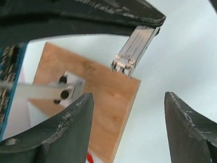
### Along the line the hand is pointing, how far ahead of the fingertips does the plug near column 136, row 49 lie, in millimetres? Digits only.
32

### From the jaws, how far left or right is the plug near column 136, row 49, in millimetres? Digits only. Count right as positive.
5

